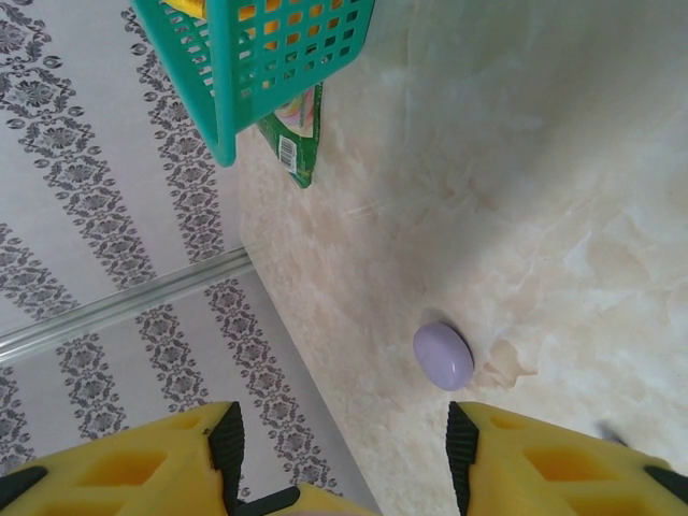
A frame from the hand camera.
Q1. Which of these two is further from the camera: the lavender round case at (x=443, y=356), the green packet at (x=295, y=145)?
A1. The green packet.

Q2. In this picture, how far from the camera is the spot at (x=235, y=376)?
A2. 77.6 centimeters.

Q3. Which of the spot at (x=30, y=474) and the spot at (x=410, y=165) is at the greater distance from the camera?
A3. The spot at (x=410, y=165).

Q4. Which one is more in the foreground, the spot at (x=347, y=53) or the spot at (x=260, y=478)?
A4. The spot at (x=347, y=53).

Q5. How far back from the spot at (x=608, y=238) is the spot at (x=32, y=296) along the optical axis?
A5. 49.4 centimeters.

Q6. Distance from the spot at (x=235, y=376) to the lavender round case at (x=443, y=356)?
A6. 58.2 centimeters.

